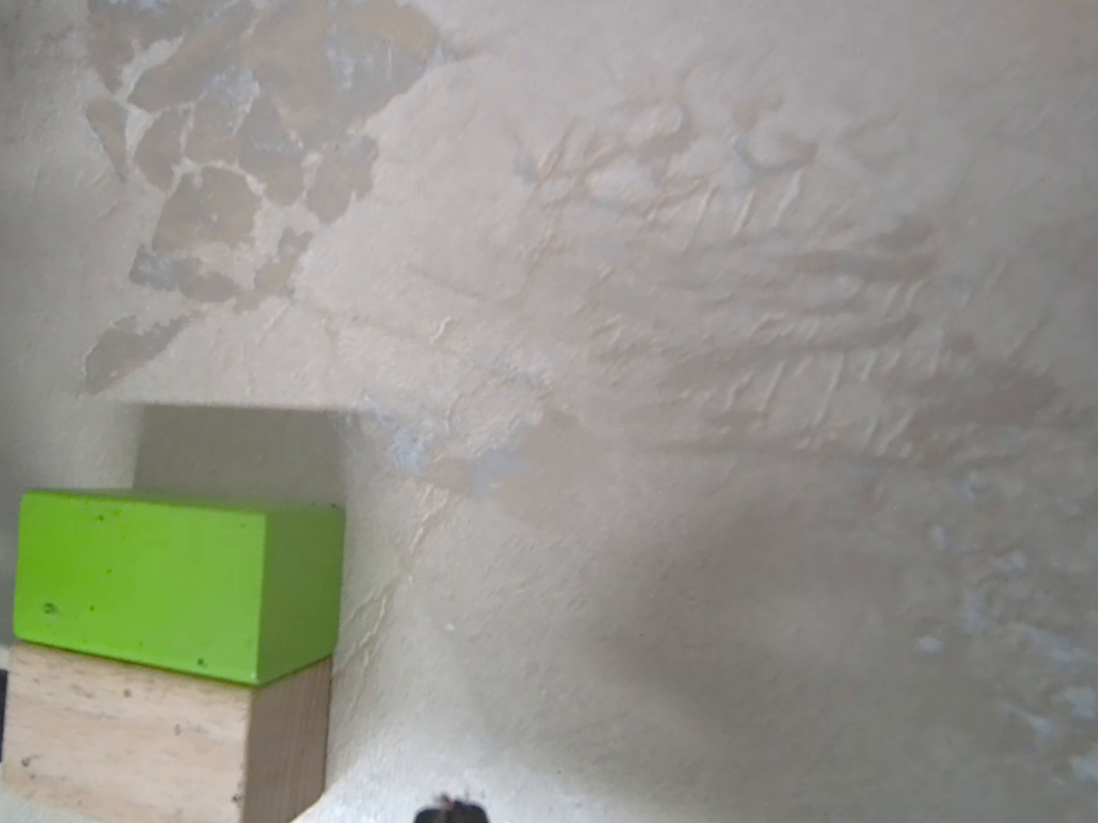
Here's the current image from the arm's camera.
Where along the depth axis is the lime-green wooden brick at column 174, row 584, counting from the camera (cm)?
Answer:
12.6
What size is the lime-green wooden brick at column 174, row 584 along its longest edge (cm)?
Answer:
6.6
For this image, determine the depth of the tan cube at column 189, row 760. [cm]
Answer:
12.4
